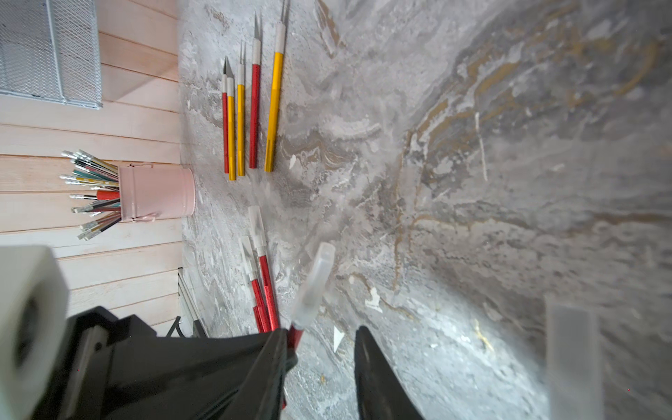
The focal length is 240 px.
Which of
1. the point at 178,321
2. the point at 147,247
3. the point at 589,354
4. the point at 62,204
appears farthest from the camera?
the point at 178,321

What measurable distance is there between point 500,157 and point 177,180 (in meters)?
0.508

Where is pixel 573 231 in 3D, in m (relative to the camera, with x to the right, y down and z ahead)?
(0.079, 0.007, 0.084)

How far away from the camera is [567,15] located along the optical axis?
81 mm

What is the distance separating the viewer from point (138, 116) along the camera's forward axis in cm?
50.2

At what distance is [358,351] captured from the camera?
0.297 ft

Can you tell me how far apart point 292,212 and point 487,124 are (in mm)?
152

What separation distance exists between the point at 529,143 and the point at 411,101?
53mm

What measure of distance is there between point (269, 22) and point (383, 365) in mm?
260

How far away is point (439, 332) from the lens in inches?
4.72

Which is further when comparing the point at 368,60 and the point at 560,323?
the point at 368,60

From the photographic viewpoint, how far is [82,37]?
1.241 ft

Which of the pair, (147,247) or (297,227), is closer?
(297,227)

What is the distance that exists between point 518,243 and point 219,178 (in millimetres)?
356

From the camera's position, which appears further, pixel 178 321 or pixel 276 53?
pixel 178 321

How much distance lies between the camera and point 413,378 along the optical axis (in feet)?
0.434

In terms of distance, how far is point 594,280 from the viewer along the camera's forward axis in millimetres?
81

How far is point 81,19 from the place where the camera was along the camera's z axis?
0.372 m

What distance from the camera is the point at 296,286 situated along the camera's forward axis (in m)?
0.213

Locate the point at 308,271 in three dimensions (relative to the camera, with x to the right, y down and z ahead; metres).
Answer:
(-0.024, 0.048, 0.198)

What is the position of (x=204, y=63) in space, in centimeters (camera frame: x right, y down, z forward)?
(-20.9, -21.6, 35.7)

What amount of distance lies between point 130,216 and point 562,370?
538mm

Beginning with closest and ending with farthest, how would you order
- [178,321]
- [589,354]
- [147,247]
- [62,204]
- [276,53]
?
1. [589,354]
2. [276,53]
3. [62,204]
4. [147,247]
5. [178,321]
